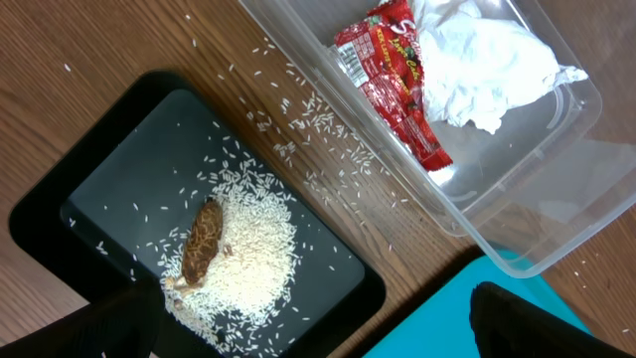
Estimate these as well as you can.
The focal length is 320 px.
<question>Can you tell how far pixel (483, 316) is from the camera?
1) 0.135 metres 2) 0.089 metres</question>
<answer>2)</answer>
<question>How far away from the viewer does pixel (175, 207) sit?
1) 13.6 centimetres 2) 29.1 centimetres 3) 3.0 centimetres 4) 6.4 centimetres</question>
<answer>2)</answer>
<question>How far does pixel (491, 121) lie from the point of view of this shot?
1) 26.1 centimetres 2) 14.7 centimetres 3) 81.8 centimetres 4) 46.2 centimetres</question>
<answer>1)</answer>
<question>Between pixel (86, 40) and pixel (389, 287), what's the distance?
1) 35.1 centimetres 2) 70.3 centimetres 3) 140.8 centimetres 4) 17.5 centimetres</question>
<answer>1)</answer>
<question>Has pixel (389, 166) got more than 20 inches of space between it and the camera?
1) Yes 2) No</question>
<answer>2)</answer>
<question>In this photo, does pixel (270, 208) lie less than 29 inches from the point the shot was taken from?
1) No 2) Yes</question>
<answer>2)</answer>
